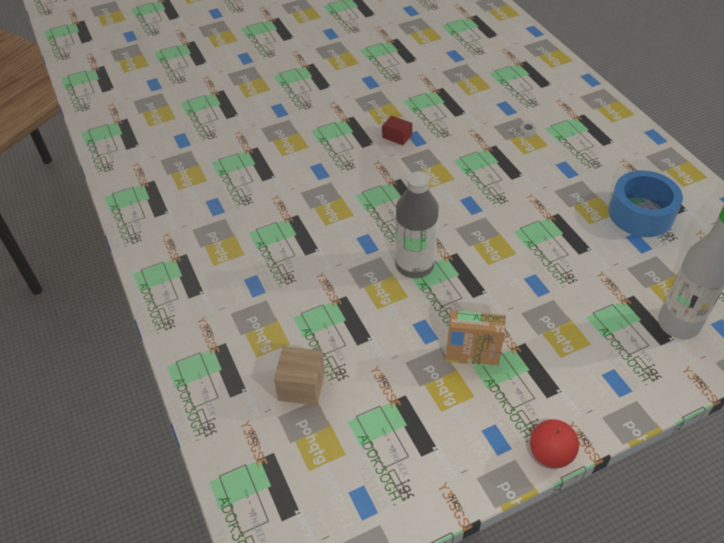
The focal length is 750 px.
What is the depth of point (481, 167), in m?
1.303
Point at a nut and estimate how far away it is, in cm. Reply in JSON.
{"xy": [527, 129], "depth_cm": 136.4}
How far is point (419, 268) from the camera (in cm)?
112.9
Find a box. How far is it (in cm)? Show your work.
Position in the image: (475, 338)
Endpoints: (447, 335), (502, 341)
Size in the image = sqrt((502 - 447)^2 + (341 - 335)^2) = 55 px
Physical size: about 7.2 cm
Distance from the camera = focal length * physical size / size in the image = 750 * 7.2 / 55 = 98.2 cm
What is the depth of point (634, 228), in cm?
118.3
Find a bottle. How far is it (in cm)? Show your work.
Position in the image: (416, 228)
Endpoints: (396, 224), (437, 225)
Size in the image = sqrt((437 - 396)^2 + (225 - 224)^2) = 41 px
Physical size: about 5.9 cm
Distance from the camera = focal length * physical size / size in the image = 750 * 5.9 / 41 = 107.9 cm
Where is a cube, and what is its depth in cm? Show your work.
Position in the image: (300, 375)
Endpoints: (296, 402), (302, 349)
Size in the image = sqrt((302 - 296)^2 + (402 - 349)^2) = 53 px
Physical size: about 7.2 cm
Distance from the camera = focal length * physical size / size in the image = 750 * 7.2 / 53 = 101.9 cm
